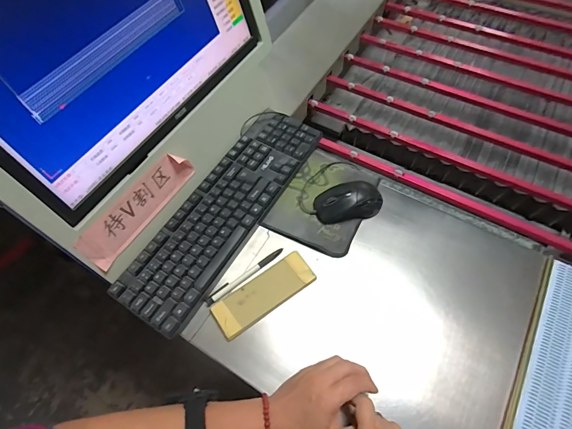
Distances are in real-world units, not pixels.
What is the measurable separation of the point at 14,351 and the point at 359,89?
1.656 m

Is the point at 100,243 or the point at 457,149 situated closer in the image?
the point at 100,243

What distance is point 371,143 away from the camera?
103.4cm

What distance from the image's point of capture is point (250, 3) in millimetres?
570

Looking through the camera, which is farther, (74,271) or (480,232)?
(74,271)

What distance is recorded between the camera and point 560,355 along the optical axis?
0.458 metres

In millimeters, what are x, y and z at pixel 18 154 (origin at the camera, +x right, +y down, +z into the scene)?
(-296, -66, 348)

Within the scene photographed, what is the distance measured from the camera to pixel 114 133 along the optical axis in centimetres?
42.7

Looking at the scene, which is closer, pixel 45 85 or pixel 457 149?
pixel 45 85

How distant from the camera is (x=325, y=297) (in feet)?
1.648

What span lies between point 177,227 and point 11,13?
317mm

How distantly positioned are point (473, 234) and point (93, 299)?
4.514ft

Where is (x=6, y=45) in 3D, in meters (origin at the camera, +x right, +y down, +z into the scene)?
(-0.275, -0.166, 0.309)

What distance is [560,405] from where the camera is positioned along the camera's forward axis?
0.430 metres

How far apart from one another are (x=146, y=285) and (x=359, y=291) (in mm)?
310

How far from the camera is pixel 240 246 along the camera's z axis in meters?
0.527

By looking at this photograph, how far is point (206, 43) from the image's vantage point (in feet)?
1.686

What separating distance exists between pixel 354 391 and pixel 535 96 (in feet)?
3.680

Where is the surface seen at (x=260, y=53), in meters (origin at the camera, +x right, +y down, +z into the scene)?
(-0.049, -0.296, 0.620)

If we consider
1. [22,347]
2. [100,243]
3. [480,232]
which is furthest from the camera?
[22,347]

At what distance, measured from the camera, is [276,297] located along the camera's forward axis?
1.580 ft

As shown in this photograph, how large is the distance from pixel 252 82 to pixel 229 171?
0.179m

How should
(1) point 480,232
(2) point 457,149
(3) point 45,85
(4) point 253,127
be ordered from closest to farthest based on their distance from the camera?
1. (3) point 45,85
2. (1) point 480,232
3. (4) point 253,127
4. (2) point 457,149
